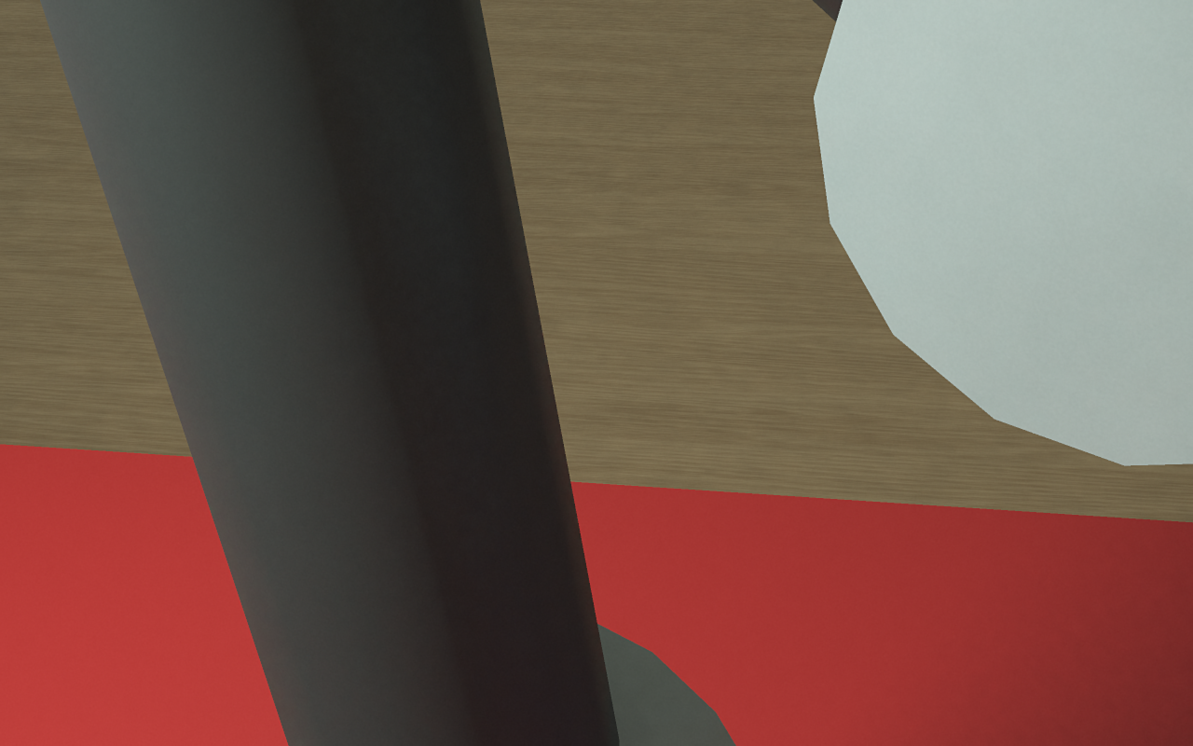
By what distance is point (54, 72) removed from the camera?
3.207m

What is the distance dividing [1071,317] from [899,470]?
1.734 meters

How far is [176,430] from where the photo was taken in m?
2.027

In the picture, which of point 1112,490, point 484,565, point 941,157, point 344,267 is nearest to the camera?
point 941,157

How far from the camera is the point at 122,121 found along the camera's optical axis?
0.253 metres

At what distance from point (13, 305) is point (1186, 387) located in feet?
7.752

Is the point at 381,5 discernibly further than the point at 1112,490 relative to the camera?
No

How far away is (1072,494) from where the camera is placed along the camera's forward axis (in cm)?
188.4

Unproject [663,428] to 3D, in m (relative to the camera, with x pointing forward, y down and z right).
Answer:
(2.020, 0.081, 0.097)

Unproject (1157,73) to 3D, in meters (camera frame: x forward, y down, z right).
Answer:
(0.210, -0.045, 0.085)

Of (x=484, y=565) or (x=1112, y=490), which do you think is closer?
(x=484, y=565)

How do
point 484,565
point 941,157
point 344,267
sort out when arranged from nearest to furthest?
point 941,157, point 344,267, point 484,565

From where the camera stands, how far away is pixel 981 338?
0.822 feet

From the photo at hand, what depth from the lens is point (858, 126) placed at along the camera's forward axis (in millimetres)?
246

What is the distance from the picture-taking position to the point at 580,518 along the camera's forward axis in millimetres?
759

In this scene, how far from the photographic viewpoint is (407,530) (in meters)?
0.289

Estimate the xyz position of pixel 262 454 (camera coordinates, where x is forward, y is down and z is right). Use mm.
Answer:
(282, 17, -68)

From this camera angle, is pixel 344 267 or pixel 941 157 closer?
pixel 941 157

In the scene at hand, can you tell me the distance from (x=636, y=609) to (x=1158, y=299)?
1.626 ft

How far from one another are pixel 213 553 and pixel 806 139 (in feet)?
7.509

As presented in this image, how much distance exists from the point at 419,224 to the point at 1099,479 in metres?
1.807

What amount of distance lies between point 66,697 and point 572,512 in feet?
1.370

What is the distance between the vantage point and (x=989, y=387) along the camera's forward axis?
0.835 ft
